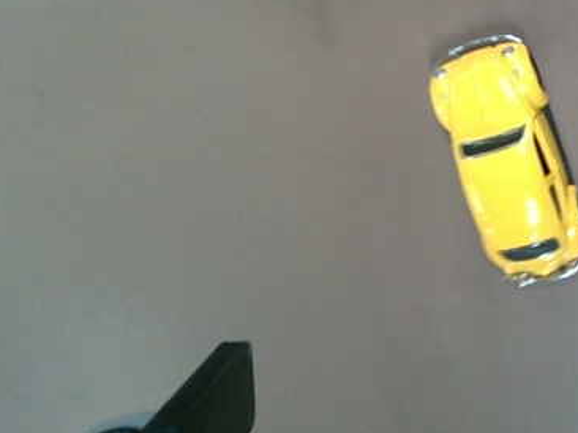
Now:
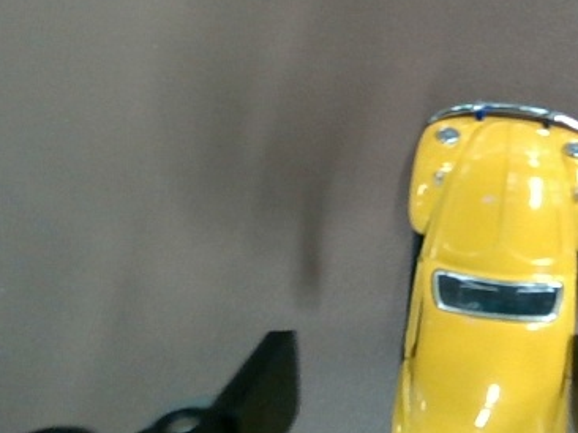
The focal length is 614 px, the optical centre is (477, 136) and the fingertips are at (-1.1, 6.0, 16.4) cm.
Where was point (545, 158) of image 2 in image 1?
[492, 62]
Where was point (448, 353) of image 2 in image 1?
[480, 179]
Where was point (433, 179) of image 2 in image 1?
[441, 98]
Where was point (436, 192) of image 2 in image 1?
[445, 103]
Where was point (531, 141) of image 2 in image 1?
[482, 56]
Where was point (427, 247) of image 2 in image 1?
[452, 135]
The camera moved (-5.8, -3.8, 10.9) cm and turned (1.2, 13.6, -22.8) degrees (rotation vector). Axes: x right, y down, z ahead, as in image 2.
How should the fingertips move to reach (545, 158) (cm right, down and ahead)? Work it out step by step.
In image 1: (492, 62)
Lens distortion: small
With the camera's turn undone = (492, 62) rotated by (-1.2, -13.6, 22.8) degrees = (374, 56)
Shift in x = 374 - 545 = -171 px
Pixels from centre = 374 - 477 = -103 px
Depth = (focal length * move right - pixels from centre * move ahead) / shift = (614 * (-5.8) - (-103) * 10.9) / (-171) = (-3561.2 - (-1122.7)) / (-171) = -2438.5 / (-171) = 14.3 cm
Right of the camera = (x - centre x) * depth / focal length = (545 - 477) * 14.3 / 614 = 1.6 cm
Down from the camera = (y - centre y) * depth / focal length = (158 - 136) * 14.3 / 614 = 0.5 cm
From the fingertips = (right, down, depth) - fingertips = (1.6, 0.5, 14.3) - (-1.1, 6.0, 16.4) = (2.7, -5.5, -2.1) cm
Would closing now pinch that exact spot? no
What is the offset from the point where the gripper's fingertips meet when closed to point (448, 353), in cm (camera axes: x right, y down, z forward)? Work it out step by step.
In image 1: (480, 179)
Lens distortion: small
With the camera's turn undone = (480, 179) rotated by (-1.2, -13.6, 22.8) degrees = (315, 162)
Shift in y = 162 - 353 = -191 px
Pixels from centre = 162 - 136 = 26 px
Depth = (focal length * move down - pixels from centre * move ahead) / shift = (614 * (-3.8) - 26 * 10.9) / (-191) = (-2333.2 - 283.4) / (-191) = -2616.6 / (-191) = 13.7 cm
Right of the camera = (x - centre x) * depth / focal length = (448 - 477) * 13.7 / 614 = -0.6 cm
Down from the camera = (y - centre y) * depth / focal length = (353 - 136) * 13.7 / 614 = 4.8 cm
From the fingertips = (right, down, depth) - fingertips = (-0.6, 4.8, 13.7) - (-1.1, 6.0, 16.4) = (0.5, -1.2, -2.7) cm
Would closing now pinch that exact spot? maybe
